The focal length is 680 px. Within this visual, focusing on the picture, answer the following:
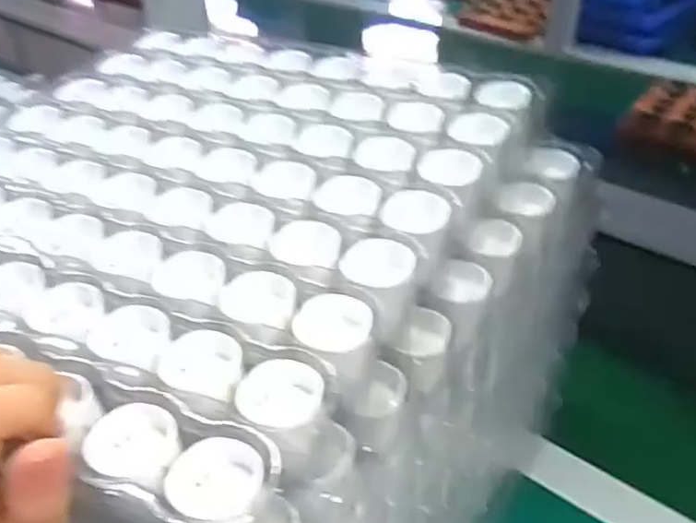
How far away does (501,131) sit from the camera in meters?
0.374

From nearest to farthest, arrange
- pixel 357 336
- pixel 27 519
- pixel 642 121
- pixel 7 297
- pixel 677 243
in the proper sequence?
pixel 27 519 < pixel 357 336 < pixel 7 297 < pixel 677 243 < pixel 642 121

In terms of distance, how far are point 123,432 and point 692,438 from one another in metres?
0.531

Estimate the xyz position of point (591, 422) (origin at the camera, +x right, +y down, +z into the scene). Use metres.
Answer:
(0.227, 0.153, 0.638)

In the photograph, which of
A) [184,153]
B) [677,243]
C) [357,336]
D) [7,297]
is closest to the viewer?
[357,336]

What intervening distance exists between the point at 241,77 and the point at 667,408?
0.459m

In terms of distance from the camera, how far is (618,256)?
92.7 centimetres

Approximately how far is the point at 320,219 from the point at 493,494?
0.277 metres

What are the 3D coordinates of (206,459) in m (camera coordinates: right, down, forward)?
(-0.049, 0.069, 0.227)

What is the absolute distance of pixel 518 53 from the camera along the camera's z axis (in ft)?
3.841

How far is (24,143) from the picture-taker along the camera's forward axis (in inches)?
15.47

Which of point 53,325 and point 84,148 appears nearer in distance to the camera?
point 53,325

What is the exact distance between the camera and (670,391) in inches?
23.98

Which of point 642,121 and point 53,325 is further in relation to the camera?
point 642,121

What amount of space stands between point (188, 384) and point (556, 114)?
100.2cm

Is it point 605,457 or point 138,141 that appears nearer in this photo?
point 138,141

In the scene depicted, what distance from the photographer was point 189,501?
8.28 inches

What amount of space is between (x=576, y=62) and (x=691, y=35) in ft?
0.565

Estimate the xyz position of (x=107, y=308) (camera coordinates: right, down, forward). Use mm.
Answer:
(-102, 20, 279)

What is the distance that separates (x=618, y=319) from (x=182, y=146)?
718 millimetres

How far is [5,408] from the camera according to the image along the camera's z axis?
19.9 cm

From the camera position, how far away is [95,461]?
0.220 metres

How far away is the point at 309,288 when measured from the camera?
0.924 ft
